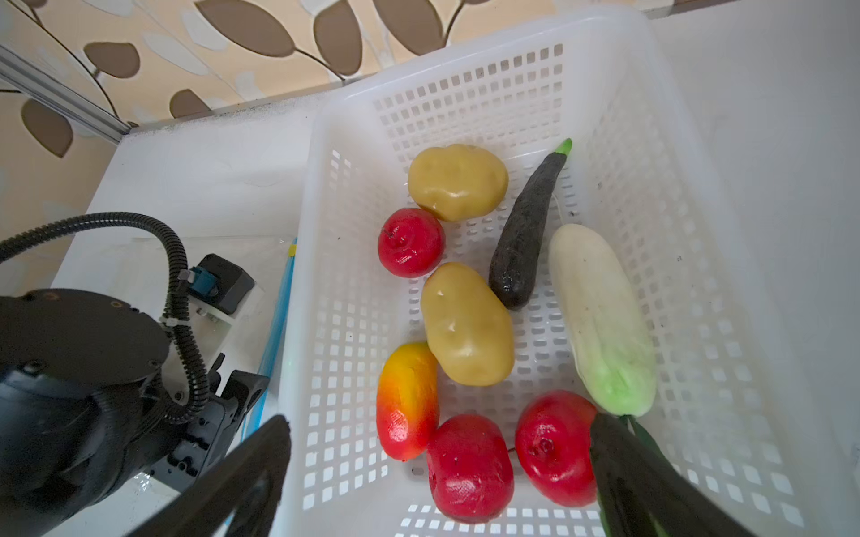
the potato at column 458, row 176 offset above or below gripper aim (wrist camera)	3 centimetres up
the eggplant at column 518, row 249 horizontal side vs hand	right
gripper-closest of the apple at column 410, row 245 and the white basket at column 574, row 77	the apple
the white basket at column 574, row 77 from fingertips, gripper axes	11 centimetres right, 10 centimetres up, 22 centimetres forward
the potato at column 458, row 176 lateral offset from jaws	2 centimetres right
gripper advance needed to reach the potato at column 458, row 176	21 centimetres
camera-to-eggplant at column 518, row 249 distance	24 centimetres
